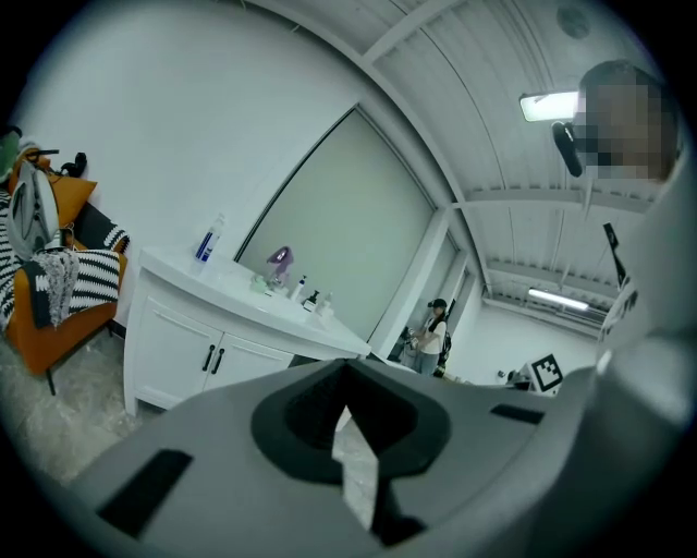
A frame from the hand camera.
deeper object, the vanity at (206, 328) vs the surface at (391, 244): the surface at (391, 244)
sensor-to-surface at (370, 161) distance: 4.5 ft
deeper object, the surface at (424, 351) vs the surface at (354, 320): the surface at (424, 351)
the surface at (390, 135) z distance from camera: 4.4 ft
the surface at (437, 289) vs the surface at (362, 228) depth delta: 3.2 ft
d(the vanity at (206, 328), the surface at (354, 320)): 4.5 ft
